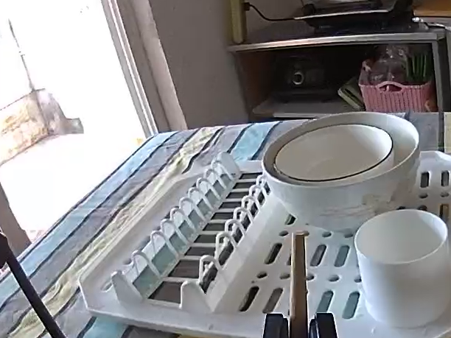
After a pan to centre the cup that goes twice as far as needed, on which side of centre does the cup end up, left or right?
Left
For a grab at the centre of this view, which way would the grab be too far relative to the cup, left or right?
Left
